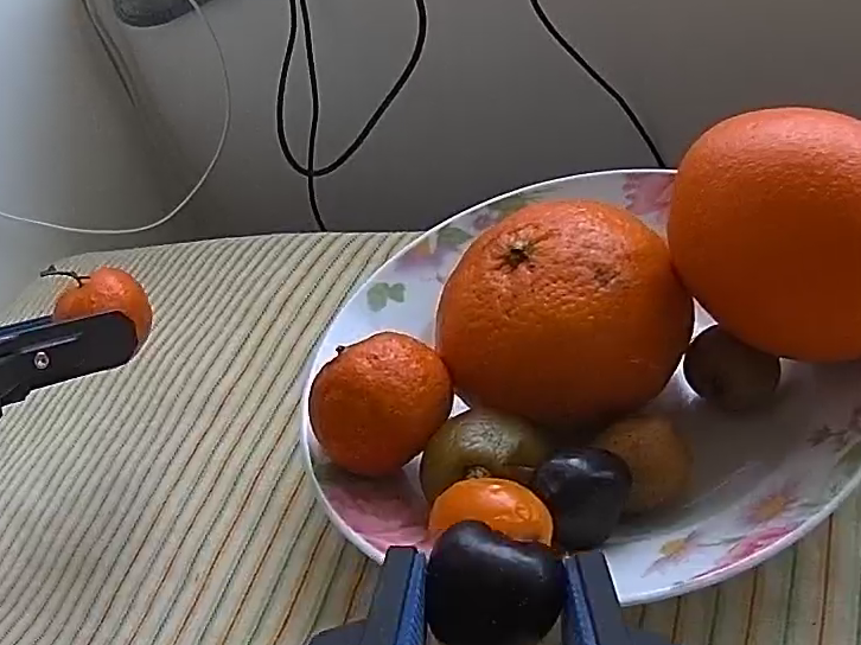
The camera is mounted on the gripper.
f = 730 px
Take the dark plum as the reference point: in the frame, is the smaller mandarin up or down from it?
Up.
Along the camera's depth axis, is the dark plum farther or closer than the smaller mandarin?
Closer.
If the dark plum stays put, does the plate @ <789, 480> need a nudge closer to the camera or farther from the camera to meet it?
Closer.
Looking at this image, is the smaller mandarin too wide for a gripper whose fingers open to 3 cm? Answer yes or no.
Yes.
Toward which side of the frame must the plate @ <789, 480> be moved to get to the smaller mandarin? Say left or right.
Left.
To get to the dark plum, must the plate @ <789, 480> move right or left in the picture?
Left.
